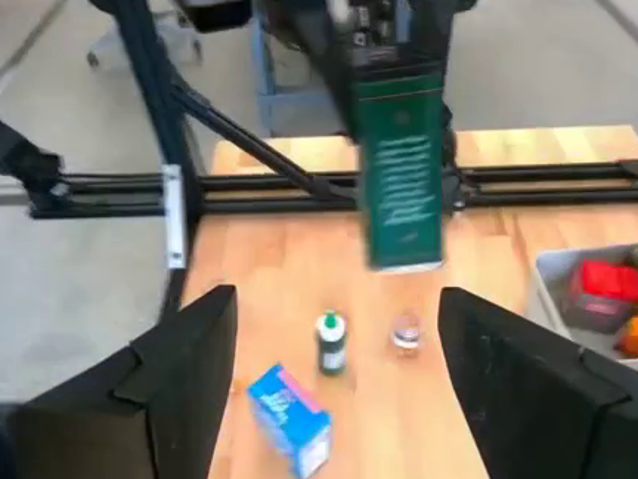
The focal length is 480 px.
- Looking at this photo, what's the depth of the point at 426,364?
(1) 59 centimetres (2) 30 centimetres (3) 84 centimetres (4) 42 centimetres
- 1
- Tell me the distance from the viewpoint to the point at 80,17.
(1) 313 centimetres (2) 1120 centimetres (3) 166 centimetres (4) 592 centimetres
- 1
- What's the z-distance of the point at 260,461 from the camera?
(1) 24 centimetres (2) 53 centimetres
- 2
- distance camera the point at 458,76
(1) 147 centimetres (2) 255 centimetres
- 2
